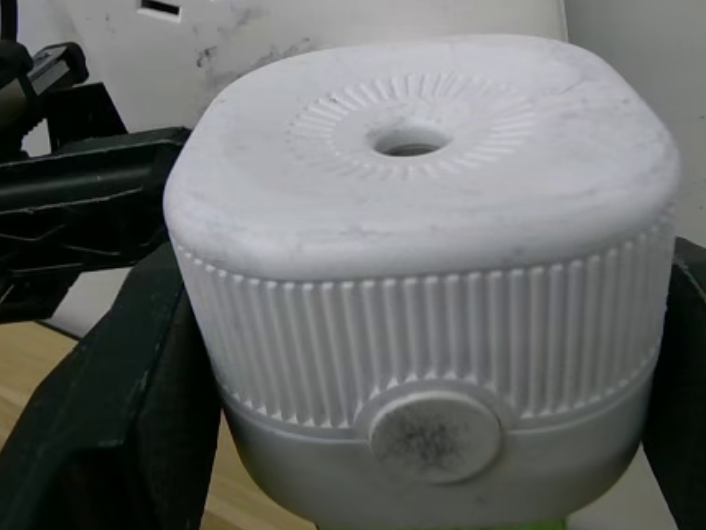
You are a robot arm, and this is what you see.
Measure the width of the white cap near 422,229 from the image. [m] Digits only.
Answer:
0.050
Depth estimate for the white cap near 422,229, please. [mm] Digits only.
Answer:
57
